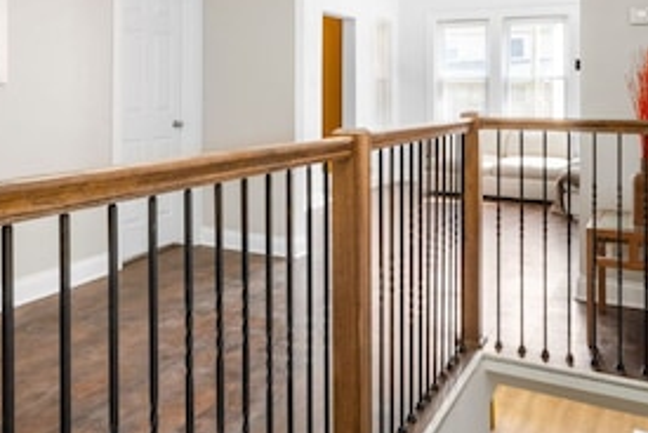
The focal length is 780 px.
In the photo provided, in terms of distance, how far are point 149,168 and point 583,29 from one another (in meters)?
3.76

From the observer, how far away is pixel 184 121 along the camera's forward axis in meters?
5.53

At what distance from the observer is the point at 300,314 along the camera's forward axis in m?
4.14

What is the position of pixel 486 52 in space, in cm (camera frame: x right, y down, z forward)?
(190, -190, 952)

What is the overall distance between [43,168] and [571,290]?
2.97m

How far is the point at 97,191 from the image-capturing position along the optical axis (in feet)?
3.63

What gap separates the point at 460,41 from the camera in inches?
381

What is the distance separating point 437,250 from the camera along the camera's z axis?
3437 mm

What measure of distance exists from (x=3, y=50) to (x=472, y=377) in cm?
283

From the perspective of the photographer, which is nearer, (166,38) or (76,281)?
(76,281)

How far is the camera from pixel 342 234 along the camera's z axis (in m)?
2.16

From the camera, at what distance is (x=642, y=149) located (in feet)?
13.2

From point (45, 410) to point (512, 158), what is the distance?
693 cm

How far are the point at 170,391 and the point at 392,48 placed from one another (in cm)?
734

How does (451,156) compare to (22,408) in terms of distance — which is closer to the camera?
(22,408)

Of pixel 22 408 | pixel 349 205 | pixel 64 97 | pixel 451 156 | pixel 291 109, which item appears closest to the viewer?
pixel 349 205

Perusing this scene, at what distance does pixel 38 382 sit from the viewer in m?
3.03

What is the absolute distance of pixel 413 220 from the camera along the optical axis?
3.12 meters

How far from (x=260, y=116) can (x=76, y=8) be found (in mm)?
1461

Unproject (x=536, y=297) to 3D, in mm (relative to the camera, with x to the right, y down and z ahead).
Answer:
(1199, 471, 4472)

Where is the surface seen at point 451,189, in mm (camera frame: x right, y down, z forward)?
(533, -106, 3350)

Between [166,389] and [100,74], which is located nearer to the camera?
[166,389]

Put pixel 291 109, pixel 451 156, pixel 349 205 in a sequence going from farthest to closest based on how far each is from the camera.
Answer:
pixel 291 109 → pixel 451 156 → pixel 349 205
